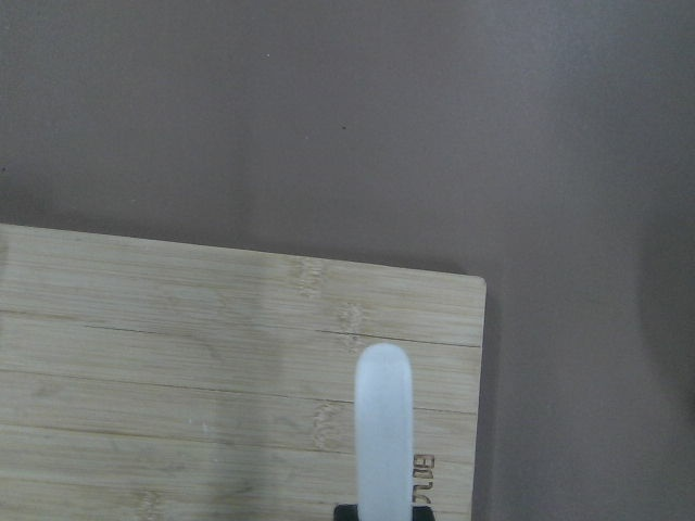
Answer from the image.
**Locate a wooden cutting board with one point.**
(164, 359)

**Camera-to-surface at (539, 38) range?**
The surface at (539, 38) appears at a camera distance of 27.6 centimetres.

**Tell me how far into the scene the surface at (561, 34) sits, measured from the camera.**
Looking through the camera, the surface at (561, 34) is about 27.7 centimetres away.

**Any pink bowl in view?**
nope

